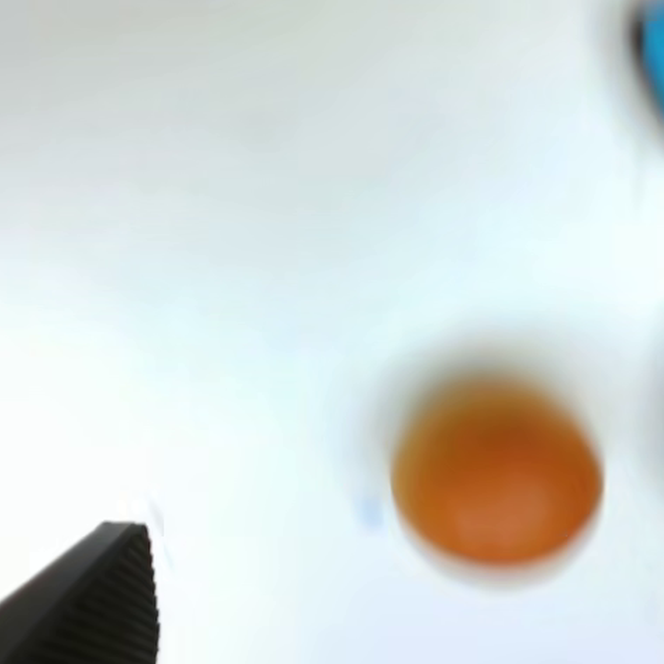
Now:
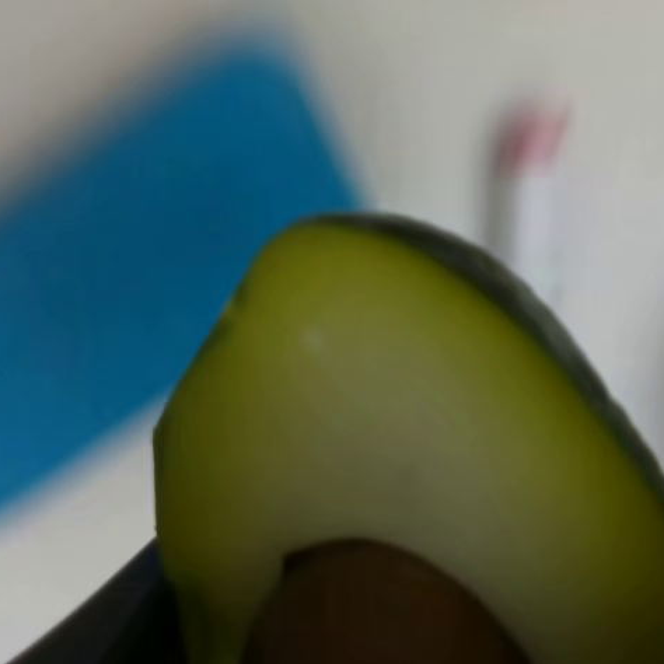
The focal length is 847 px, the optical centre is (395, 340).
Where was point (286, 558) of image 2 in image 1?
moved
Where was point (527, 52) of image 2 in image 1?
out of view
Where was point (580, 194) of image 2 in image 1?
out of view
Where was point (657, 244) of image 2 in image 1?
out of view
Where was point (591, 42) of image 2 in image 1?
out of view
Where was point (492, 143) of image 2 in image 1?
out of view
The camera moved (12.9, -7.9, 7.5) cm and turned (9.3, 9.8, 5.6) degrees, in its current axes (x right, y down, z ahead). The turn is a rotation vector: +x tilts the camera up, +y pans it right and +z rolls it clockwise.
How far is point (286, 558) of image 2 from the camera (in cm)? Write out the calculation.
Match in image 1: it moved, so can't triangulate
Depth by eye ≈ 8.7 cm
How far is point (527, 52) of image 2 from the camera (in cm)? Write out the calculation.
Match in image 1: out of view, so can't triangulate
Depth by eye ≈ 22.8 cm
